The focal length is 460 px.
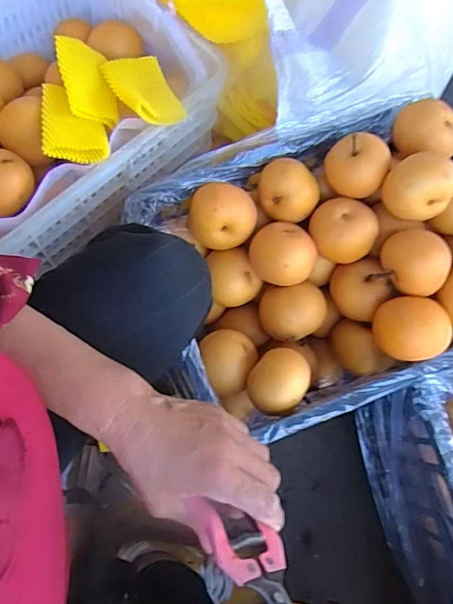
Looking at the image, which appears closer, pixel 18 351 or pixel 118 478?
pixel 18 351

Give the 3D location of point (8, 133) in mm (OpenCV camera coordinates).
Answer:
(-292, -227, 578)

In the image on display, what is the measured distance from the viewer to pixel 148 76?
0.622 metres

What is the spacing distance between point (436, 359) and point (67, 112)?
0.557 meters

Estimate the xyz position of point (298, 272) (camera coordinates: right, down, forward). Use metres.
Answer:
(0.091, -0.040, 0.606)

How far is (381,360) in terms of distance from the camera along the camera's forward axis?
0.636m

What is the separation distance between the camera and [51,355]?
0.348 metres

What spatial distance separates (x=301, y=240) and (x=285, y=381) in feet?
0.596

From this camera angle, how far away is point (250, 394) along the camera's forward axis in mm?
582

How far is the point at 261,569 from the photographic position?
0.315 meters

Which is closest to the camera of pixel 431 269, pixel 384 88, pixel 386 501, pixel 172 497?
pixel 172 497

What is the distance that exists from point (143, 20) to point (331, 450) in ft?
2.475

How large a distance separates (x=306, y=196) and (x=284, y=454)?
1.482 feet

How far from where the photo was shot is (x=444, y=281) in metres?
0.587

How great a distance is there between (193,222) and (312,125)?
21.8 cm

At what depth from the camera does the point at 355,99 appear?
635 millimetres

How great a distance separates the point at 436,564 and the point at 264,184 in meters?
0.544

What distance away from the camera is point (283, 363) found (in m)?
0.577

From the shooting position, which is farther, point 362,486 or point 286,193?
point 362,486

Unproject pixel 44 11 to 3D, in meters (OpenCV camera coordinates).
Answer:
(-0.289, -0.462, 0.672)

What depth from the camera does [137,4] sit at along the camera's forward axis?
647mm

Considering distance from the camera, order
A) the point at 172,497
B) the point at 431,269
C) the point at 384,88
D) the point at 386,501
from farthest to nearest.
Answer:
the point at 386,501, the point at 384,88, the point at 431,269, the point at 172,497

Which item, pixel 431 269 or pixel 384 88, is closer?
pixel 431 269
